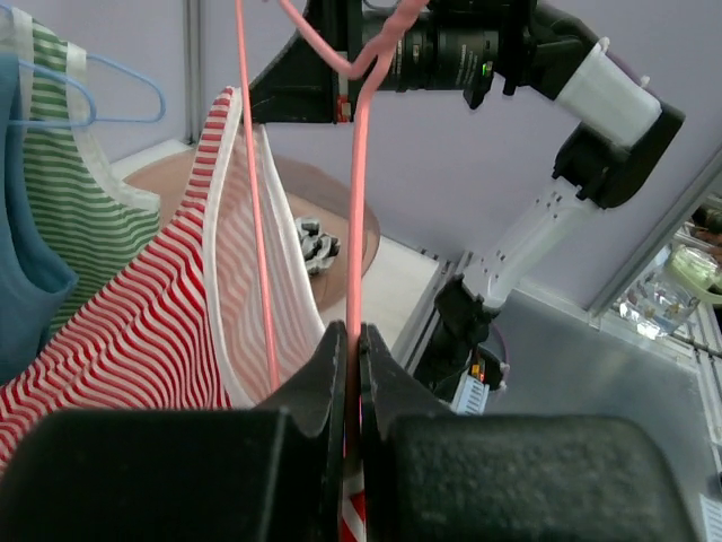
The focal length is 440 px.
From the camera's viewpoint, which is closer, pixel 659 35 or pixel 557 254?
pixel 659 35

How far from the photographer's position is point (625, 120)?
0.438m

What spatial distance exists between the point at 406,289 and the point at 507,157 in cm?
31.4

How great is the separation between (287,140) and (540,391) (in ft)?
2.449

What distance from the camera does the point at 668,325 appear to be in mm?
902

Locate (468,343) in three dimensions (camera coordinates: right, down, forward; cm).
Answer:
(16.0, 10.4, 66.2)

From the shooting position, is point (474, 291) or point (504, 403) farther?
point (504, 403)

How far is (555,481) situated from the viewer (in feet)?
0.101

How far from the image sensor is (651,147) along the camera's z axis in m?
0.477

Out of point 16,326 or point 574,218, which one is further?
point 574,218

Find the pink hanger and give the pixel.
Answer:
(359, 226)

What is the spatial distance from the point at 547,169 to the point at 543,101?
125 millimetres

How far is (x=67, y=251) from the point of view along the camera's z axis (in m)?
0.412

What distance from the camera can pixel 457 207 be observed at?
928 mm

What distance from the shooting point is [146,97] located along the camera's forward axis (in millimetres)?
939

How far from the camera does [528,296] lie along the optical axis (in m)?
0.913

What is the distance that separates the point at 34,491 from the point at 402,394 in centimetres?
6.3

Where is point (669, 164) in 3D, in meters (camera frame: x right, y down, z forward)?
(0.509, -0.184, 0.721)
